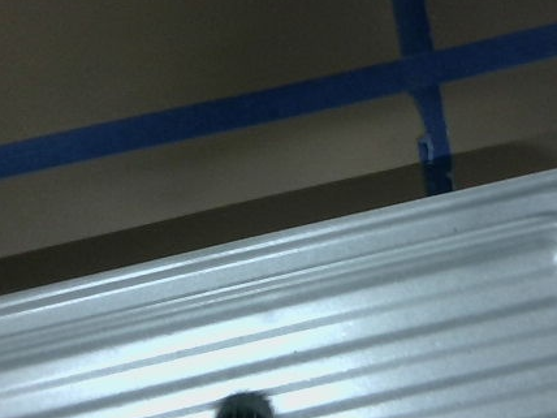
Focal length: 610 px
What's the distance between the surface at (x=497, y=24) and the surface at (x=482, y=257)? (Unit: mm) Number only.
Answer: 72
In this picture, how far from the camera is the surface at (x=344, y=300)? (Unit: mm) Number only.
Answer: 192
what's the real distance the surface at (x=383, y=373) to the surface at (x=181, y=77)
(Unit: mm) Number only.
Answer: 113
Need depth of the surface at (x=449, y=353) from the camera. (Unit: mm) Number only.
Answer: 194
